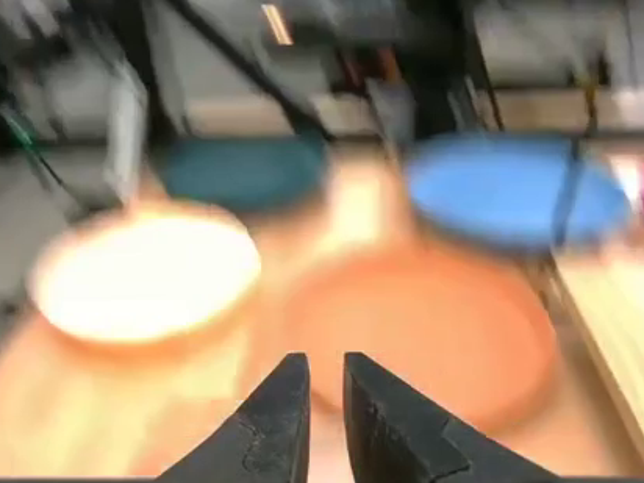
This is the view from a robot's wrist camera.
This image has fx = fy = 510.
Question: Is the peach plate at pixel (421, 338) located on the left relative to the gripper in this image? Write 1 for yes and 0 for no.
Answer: 0

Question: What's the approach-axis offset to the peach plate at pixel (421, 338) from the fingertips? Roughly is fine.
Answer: Approximately 0.23 m.

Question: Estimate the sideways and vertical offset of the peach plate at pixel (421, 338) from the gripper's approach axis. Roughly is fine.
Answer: Right by 0.09 m and down by 0.11 m.

